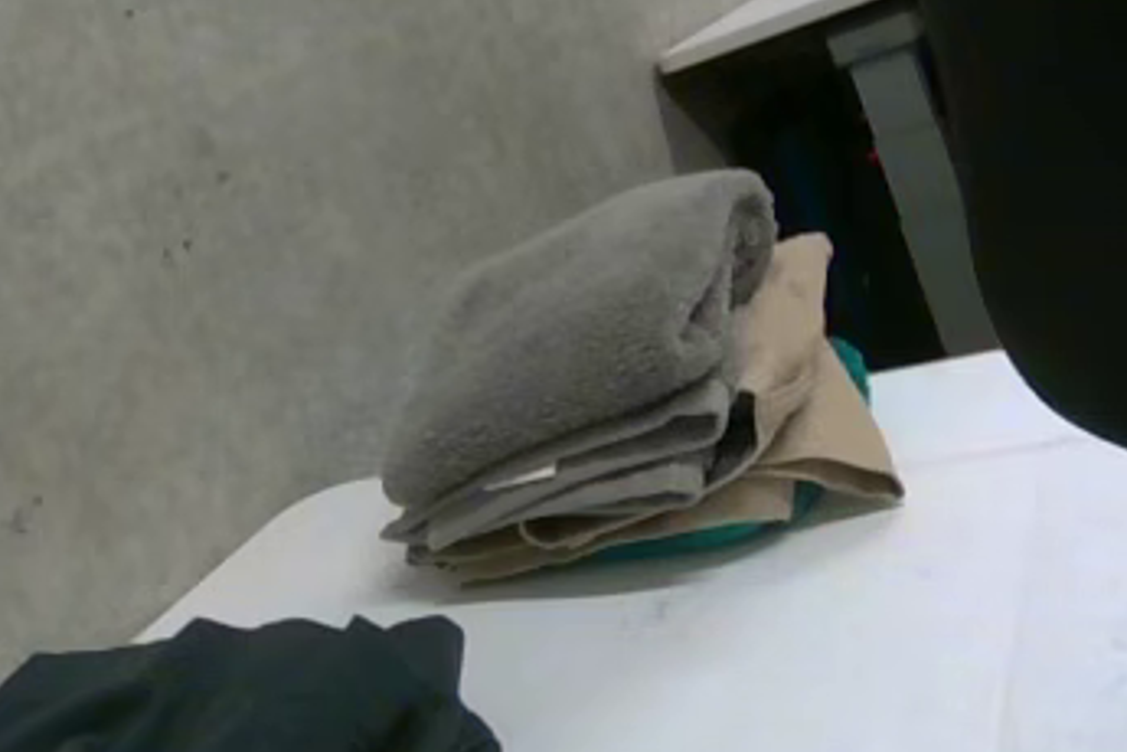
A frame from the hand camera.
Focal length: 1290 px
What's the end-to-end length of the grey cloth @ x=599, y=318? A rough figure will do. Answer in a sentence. From one end to the other, the grey cloth @ x=599, y=318 is roughly 21 cm.
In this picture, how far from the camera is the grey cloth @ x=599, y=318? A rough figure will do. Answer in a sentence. Seen from the camera, the grey cloth @ x=599, y=318 lies at a depth of 59 cm.
